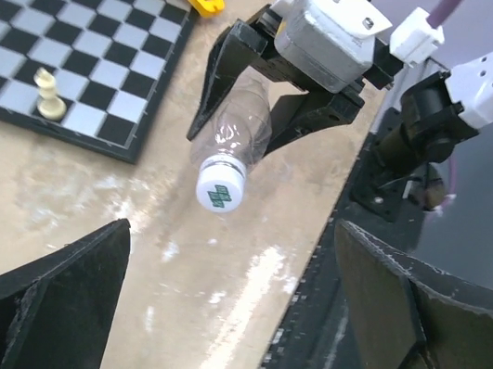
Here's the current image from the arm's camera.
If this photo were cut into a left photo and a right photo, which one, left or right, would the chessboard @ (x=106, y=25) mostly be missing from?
Right.
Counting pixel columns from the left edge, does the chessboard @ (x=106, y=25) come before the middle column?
Yes.
